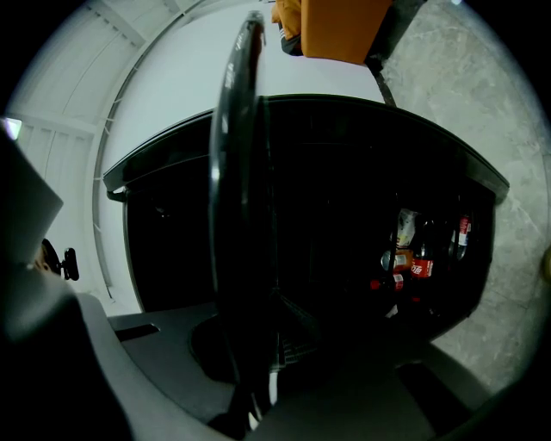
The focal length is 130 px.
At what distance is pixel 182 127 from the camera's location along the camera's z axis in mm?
104

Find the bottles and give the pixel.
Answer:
(416, 257)

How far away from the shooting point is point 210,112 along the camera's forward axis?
0.327 ft
